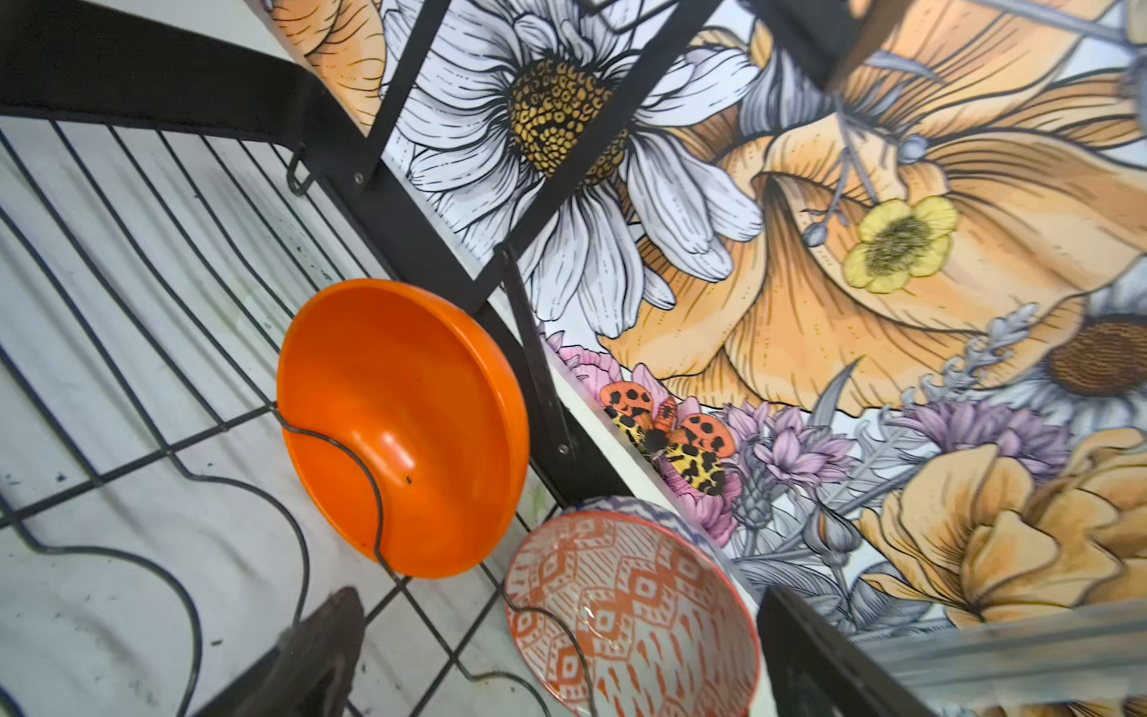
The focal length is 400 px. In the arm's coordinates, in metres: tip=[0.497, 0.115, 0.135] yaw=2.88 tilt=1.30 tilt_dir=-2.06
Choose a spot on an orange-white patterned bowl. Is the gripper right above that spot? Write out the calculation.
Orange-white patterned bowl: at (634, 613)
Spot straight below the gripper: (374, 680)
Error right in the image ≈ 0.121 m
Error up in the image ≈ 0.035 m
Image right, in the arm's axes = (cos(yaw), sin(yaw)) = (cos(2.88), sin(2.88)) = (-0.966, 0.259)
Image up, in the arm's axes = (-sin(yaw), cos(yaw)) = (-0.259, -0.966)
Move = error right × image right + error up × image up = 0.121 × (-0.966, 0.259) + 0.035 × (-0.259, -0.966) = (-0.126, -0.002) m
New position = tip + move = (0.497, 0.115) + (-0.126, -0.002) = (0.371, 0.113) m
Distance to move = √((-0.126)² + (-0.002)²) = 0.126 m
Lined up (within 0.02 m)? 0.126 ≥ 0.02, so no
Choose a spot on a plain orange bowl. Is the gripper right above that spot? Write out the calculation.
Plain orange bowl: at (404, 428)
Spot straight below the gripper: (374, 680)
Error right in the image ≈ -0.025 m (measured in the arm's xy plane; from this camera angle, the point appears right of the landing spot)
Error up in the image ≈ 0.083 m
Image right, in the arm's axes = (cos(yaw), sin(yaw)) = (cos(2.88), sin(2.88)) = (-0.966, 0.259)
Image up, in the arm's axes = (-sin(yaw), cos(yaw)) = (-0.259, -0.966)
Move = error right × image right + error up × image up = -0.025 × (-0.966, 0.259) + 0.083 × (-0.259, -0.966) = (0.003, -0.087) m
New position = tip + move = (0.497, 0.115) + (0.003, -0.087) = (0.500, 0.028) m
Distance to move = √(0.003² + (-0.087)²) = 0.087 m
Lined up (within 0.02 m)? 0.087 ≥ 0.02, so no
